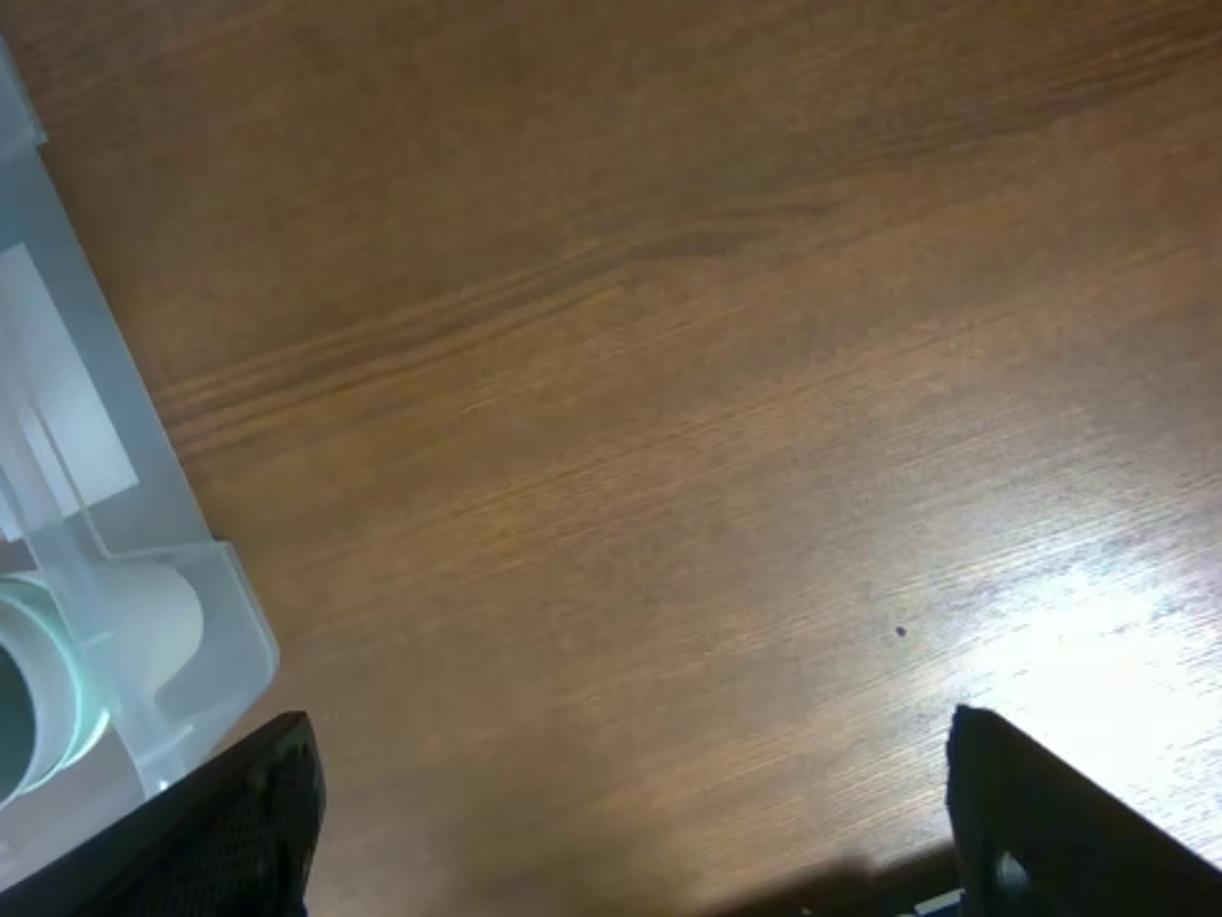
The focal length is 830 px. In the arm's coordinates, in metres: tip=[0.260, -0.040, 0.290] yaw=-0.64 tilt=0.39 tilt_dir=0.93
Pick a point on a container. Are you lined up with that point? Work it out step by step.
Container: pixel (77, 462)
Spot straight below the gripper: (619, 502)
Gap right in the picture ~ -0.257 m
Gap up in the picture ~ 0.019 m
Picture right, in the arm's axes = (cos(yaw), sin(yaw)) = (cos(-0.64), sin(-0.64)) = (0.802, -0.597)
Picture up, in the arm's axes = (-sin(yaw), cos(yaw)) = (0.597, 0.802)
Move = gap right * picture right + gap up * picture up = -0.257 * (0.802, -0.597) + 0.019 * (0.597, 0.802) = (-0.195, 0.169) m
Target = tip + move = (0.260, -0.040) + (-0.195, 0.169) = (0.065, 0.129) m
Distance to move = sqrt((-0.195)**2 + 0.169**2) = 0.258 m
Lined up (within 0.02 m)? 0.258 >= 0.02, so no
